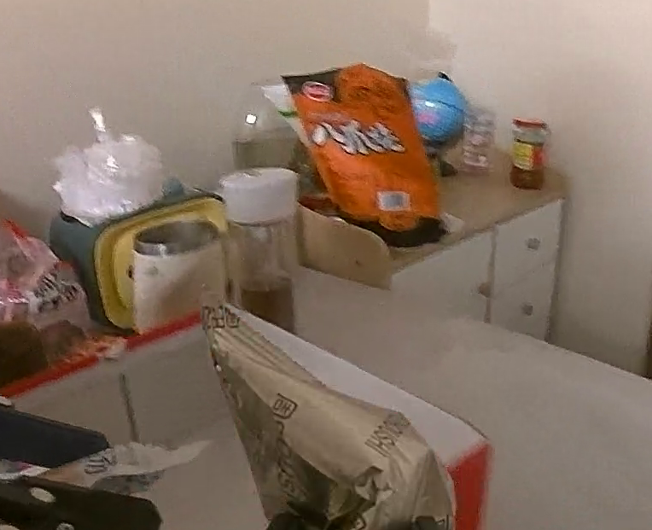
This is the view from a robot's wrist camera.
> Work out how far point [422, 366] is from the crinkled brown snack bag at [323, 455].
20.5 inches.
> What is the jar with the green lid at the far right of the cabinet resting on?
Its lid is red, not green; it's on the cabinet's wooden top.
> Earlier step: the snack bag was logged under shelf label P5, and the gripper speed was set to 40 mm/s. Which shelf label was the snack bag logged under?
The snack bag was logged under shelf label P5.
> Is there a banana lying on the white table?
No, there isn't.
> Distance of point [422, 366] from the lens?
24.7 inches.
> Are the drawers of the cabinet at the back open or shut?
They're shut.
